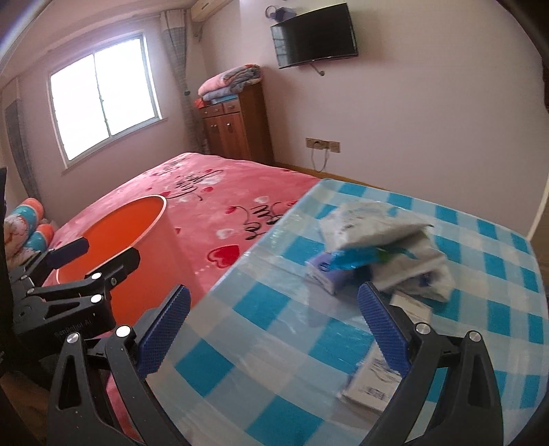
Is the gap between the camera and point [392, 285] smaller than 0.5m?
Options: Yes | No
Yes

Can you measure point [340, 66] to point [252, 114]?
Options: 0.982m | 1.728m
0.982m

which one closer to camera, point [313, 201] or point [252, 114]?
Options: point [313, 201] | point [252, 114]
point [313, 201]

